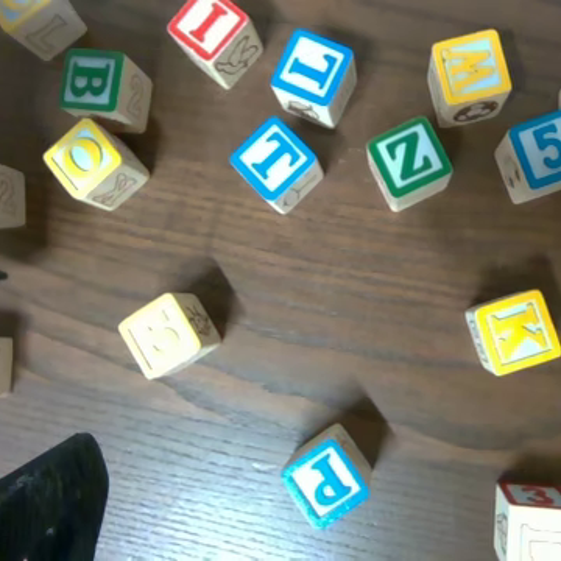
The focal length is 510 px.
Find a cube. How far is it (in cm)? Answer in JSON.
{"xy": [544, 158], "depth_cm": 21.9}
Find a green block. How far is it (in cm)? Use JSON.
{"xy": [94, 67], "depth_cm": 24.0}
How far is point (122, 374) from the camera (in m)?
0.26
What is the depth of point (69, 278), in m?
0.27
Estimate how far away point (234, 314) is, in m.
0.26
